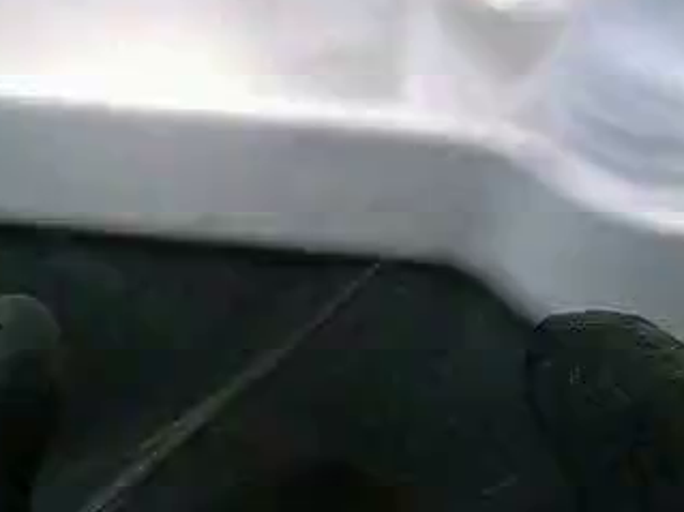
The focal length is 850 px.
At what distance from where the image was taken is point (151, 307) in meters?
0.167

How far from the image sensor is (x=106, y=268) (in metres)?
0.171

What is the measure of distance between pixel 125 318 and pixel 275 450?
42 millimetres

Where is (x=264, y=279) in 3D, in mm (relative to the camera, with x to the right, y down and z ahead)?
(-16, 5, 173)

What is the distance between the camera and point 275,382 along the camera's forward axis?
0.518 feet

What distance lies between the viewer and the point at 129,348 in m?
0.161

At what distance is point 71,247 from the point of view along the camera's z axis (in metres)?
0.170

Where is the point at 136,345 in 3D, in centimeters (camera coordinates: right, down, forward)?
(-4.0, 1.7, 16.1)

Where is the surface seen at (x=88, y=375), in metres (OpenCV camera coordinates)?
(-0.048, 0.023, 0.156)

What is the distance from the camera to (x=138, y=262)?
17.3 cm

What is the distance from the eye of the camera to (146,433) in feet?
0.490

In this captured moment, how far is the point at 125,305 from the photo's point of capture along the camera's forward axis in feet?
0.547

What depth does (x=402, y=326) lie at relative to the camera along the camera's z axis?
168mm
